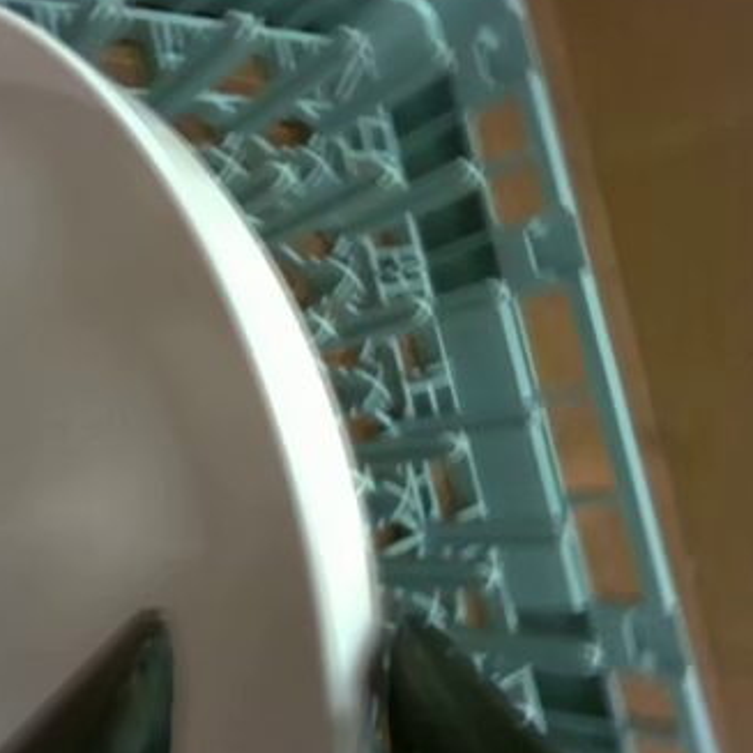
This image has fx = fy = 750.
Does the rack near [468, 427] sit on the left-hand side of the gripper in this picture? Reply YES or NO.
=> NO.
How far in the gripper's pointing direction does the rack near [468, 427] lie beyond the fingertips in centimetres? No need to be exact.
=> 27
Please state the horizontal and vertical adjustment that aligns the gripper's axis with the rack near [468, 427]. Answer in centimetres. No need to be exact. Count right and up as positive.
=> (10, -11)
